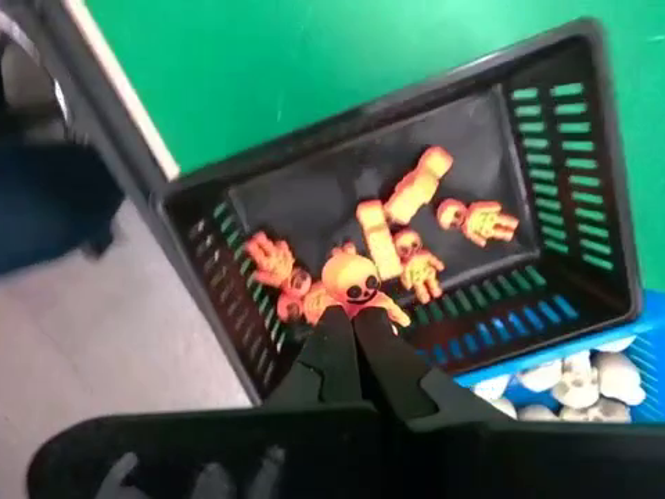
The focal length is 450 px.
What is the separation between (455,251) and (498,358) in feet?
0.180

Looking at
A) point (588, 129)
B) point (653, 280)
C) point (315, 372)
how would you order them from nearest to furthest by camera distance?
point (315, 372), point (588, 129), point (653, 280)

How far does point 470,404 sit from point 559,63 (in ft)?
0.465

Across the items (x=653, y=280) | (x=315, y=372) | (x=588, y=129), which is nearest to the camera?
(x=315, y=372)

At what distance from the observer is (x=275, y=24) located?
18.4 cm

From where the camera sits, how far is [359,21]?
18.6 cm

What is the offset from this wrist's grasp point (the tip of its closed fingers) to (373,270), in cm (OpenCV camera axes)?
(1.1, -0.9, 9.8)

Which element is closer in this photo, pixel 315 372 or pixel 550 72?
pixel 315 372

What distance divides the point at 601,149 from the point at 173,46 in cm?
16.9

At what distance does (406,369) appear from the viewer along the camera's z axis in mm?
74

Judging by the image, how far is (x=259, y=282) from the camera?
20.7cm

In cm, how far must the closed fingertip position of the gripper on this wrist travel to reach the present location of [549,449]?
7.4

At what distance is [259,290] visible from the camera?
8.12 inches

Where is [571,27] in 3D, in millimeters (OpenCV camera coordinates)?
(74, -69, 141)

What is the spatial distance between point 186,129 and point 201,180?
5.5 cm

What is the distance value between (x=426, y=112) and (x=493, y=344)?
0.333 feet

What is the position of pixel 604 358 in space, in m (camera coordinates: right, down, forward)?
(0.135, 0.054, 0.226)

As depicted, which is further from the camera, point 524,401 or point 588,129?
point 524,401

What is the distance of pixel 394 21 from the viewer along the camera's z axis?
0.615 feet

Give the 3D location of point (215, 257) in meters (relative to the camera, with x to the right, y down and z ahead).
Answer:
(-0.046, 0.003, 0.177)

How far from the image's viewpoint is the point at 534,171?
197 mm

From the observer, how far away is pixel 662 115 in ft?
0.686

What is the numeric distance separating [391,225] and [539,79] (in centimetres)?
8.3

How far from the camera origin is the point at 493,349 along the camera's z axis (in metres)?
0.186

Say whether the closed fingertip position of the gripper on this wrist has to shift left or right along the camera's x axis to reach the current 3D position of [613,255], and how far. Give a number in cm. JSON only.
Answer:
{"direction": "right", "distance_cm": 10.0}

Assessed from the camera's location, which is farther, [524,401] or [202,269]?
[524,401]

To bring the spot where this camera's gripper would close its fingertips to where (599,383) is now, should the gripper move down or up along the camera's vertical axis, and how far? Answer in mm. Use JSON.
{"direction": "down", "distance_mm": 48}
